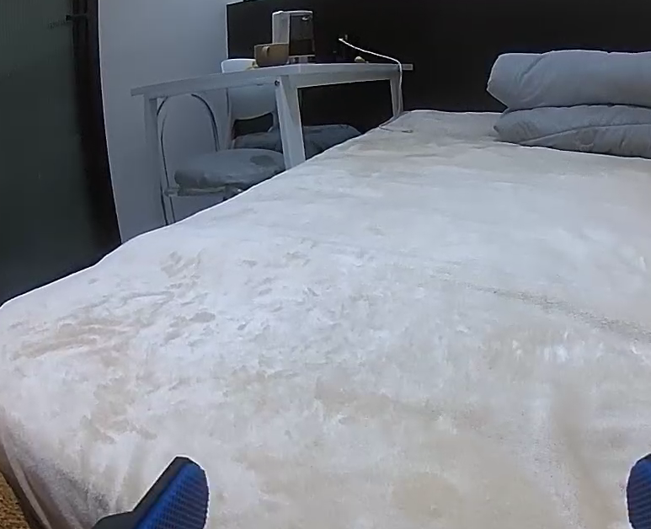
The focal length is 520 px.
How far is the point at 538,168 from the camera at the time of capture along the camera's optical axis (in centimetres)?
104.5

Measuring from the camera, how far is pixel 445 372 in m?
0.372

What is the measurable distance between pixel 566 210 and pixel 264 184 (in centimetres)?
57.4

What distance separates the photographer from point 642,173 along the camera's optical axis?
3.198 feet

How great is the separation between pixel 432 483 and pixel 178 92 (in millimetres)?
1390

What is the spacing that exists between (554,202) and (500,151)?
0.513 m

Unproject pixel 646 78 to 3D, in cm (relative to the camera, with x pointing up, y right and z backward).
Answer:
(53.7, 84.1, -115.0)

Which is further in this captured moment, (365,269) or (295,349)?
(365,269)

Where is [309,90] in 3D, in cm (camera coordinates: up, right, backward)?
(79.4, -9.1, -228.1)

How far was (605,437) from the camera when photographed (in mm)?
282

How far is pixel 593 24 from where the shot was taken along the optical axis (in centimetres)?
164.1

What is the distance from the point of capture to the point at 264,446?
12.61 inches

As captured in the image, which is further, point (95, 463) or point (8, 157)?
point (8, 157)

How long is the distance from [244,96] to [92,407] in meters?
1.927

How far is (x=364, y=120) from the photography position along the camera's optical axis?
7.207ft

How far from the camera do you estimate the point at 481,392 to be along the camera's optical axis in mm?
345

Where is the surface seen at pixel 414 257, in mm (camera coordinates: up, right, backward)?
(8, 98, -564)

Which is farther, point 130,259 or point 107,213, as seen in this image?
point 107,213

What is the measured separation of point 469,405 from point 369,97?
1998 mm

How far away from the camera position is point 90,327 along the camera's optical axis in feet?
1.569

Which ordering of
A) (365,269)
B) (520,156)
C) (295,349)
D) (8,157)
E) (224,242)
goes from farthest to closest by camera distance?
1. (8,157)
2. (520,156)
3. (224,242)
4. (365,269)
5. (295,349)

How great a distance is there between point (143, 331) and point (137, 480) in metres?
0.185

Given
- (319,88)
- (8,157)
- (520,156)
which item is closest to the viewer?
(520,156)
